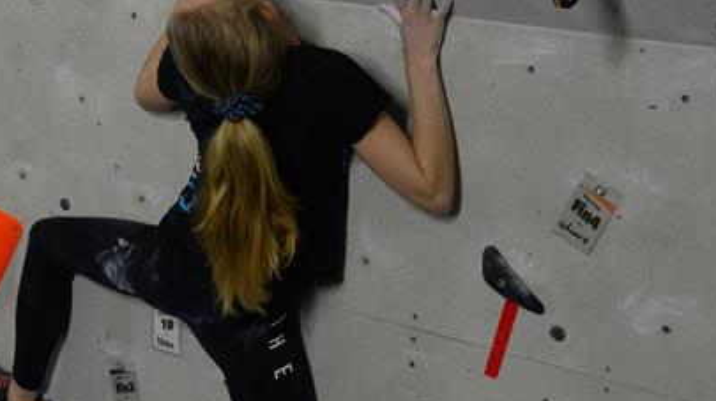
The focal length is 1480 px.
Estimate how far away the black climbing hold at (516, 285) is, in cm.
200.6
